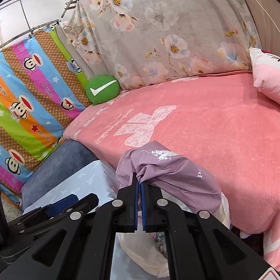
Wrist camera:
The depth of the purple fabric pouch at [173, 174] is 11 cm.
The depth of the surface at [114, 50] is 91 cm.
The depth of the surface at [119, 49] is 88 cm.
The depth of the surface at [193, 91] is 60 cm.
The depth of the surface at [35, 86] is 81 cm.
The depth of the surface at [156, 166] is 12 cm.
